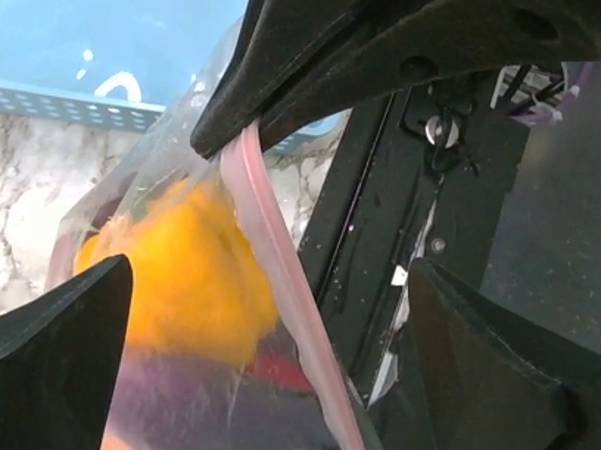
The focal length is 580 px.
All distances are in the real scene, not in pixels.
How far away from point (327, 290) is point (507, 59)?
363mm

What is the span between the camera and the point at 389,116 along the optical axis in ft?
1.606

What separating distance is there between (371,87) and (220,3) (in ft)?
1.233

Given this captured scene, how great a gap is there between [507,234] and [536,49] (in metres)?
0.426

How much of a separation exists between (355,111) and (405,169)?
0.214 ft

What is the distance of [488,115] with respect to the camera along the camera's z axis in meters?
0.505

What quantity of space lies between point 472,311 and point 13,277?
0.376 metres

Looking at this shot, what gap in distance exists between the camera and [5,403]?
0.277ft

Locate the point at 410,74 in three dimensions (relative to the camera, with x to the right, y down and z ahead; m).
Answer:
(0.024, -0.032, 0.122)

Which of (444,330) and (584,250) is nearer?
(444,330)

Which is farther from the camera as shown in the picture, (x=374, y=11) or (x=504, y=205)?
(x=504, y=205)

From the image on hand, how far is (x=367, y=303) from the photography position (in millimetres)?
461

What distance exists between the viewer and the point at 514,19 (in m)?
0.091

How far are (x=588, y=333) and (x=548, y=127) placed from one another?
185 mm

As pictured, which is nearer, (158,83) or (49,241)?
(49,241)

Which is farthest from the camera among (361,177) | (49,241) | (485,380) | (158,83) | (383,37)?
(361,177)

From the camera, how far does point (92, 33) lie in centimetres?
43.5

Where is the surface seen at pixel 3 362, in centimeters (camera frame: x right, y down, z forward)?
(-4.3, 2.0, 8.4)

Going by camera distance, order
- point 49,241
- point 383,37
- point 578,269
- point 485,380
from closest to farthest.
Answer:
point 485,380 < point 383,37 < point 49,241 < point 578,269

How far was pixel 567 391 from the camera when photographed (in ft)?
0.220

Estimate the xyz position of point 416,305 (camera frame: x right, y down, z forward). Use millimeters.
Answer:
(28, 20, 143)

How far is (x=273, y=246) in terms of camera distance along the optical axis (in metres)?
0.151

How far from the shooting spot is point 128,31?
0.442 metres
